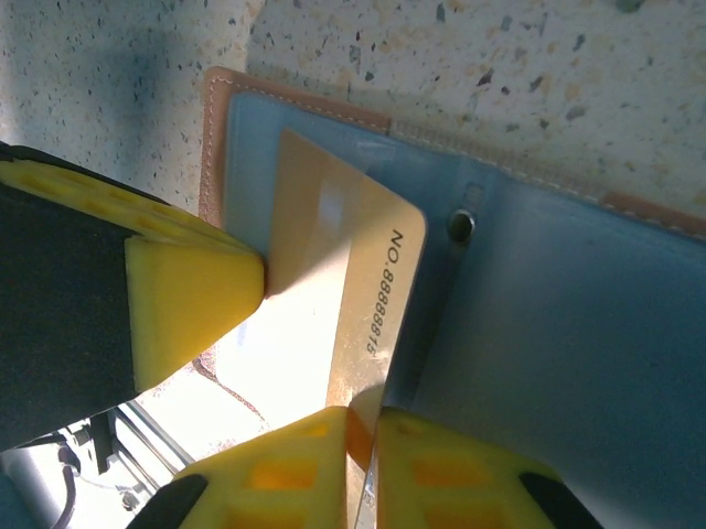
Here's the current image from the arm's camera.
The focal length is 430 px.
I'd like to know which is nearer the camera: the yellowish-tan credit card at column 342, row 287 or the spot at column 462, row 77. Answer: The spot at column 462, row 77, it seems.
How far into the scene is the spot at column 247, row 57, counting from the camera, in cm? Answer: The spot at column 247, row 57 sits about 11.4 centimeters away.
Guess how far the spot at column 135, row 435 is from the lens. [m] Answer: About 0.245 meters from the camera.
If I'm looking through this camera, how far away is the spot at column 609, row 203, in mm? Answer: Maybe 70 millimeters.
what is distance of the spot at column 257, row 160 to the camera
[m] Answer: Somewhere near 0.116 meters.
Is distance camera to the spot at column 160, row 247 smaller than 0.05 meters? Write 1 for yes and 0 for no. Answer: 0
